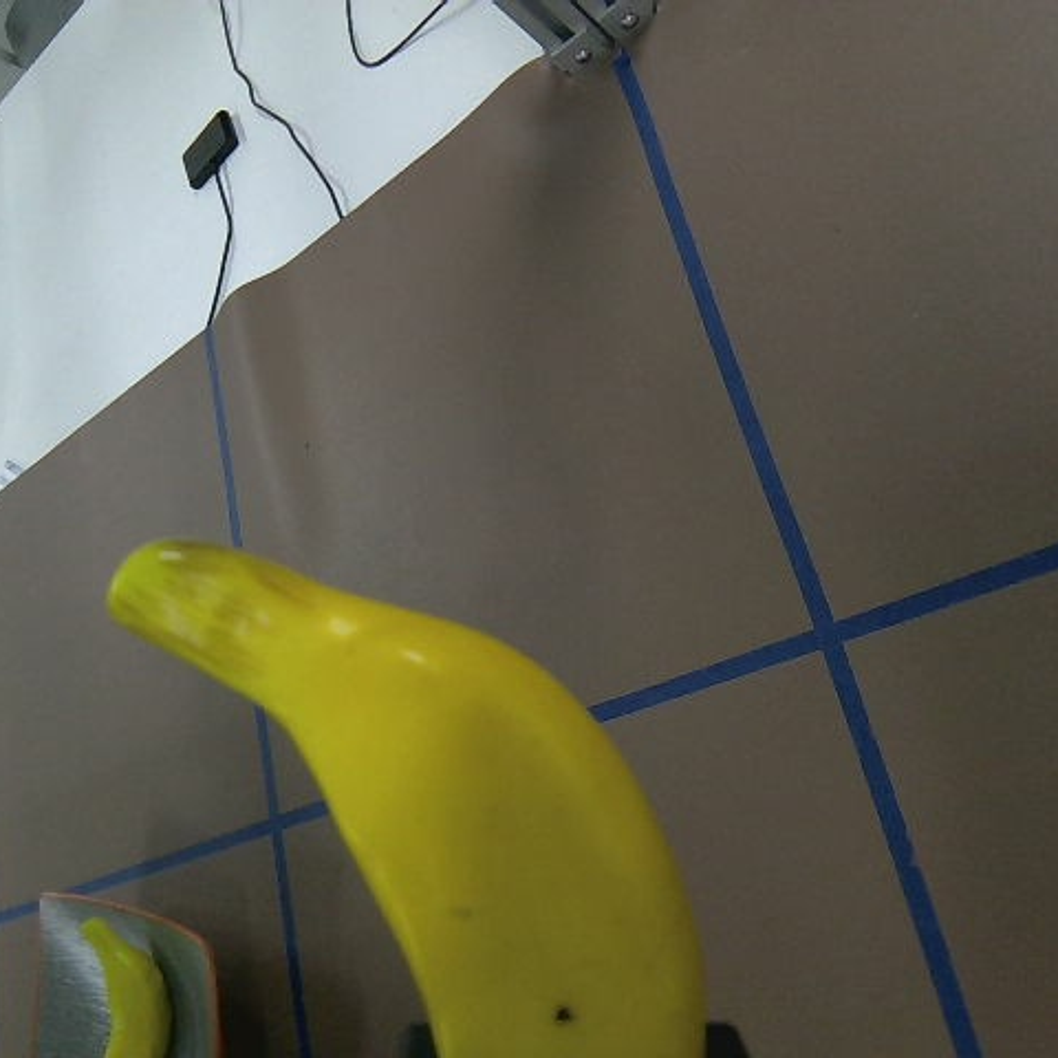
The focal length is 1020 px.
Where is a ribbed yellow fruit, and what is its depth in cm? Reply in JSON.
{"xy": [497, 825], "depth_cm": 13.1}
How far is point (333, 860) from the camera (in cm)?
65.3
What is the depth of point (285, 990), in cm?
66.2
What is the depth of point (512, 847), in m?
0.131
